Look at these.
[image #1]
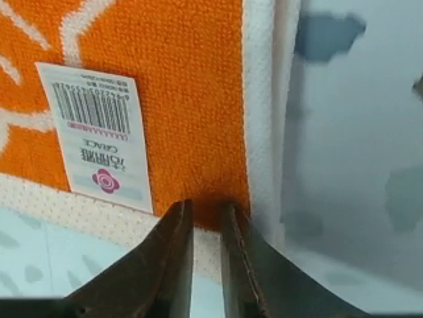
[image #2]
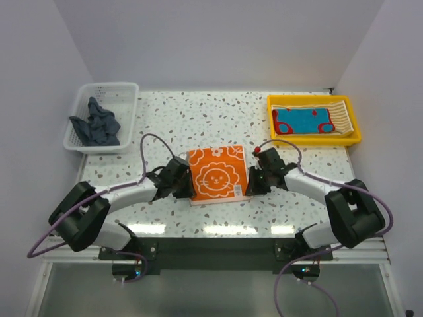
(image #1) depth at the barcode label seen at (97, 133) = 6.0 inches
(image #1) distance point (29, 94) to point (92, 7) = 1.6 inches
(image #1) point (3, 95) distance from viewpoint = 6.3 inches
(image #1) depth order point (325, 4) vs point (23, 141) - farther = Point (23, 141)
